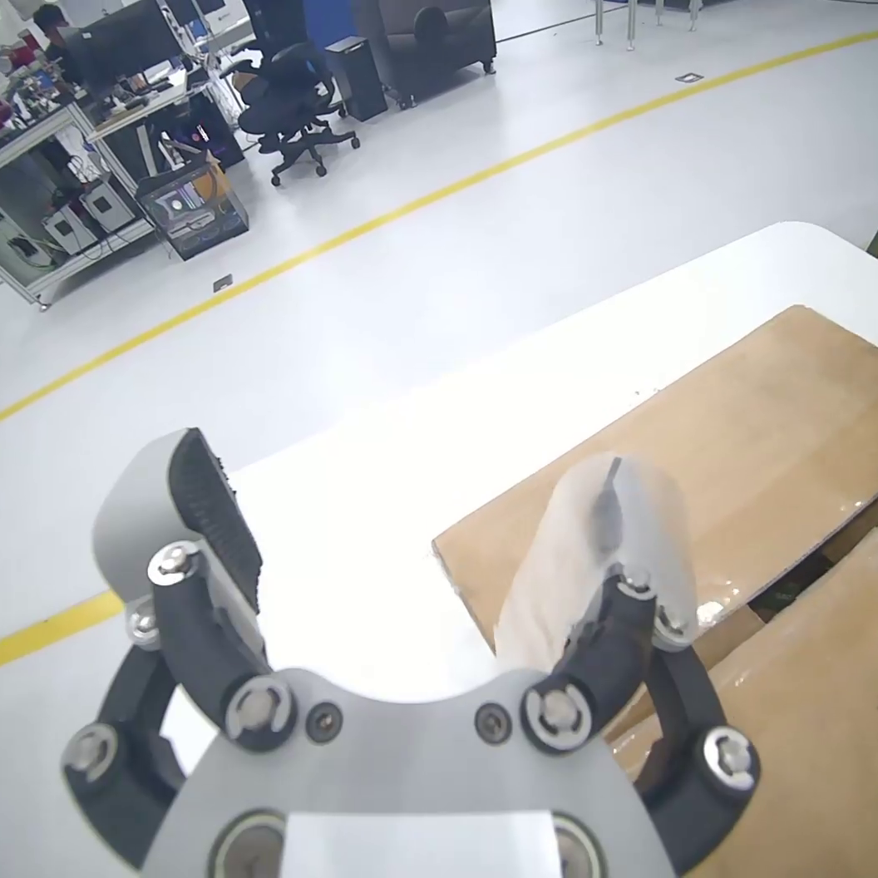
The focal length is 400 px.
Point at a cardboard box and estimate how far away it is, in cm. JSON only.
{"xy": [768, 467], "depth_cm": 20.5}
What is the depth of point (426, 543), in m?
0.419
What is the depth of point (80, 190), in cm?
251.1
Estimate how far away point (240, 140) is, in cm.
338.1
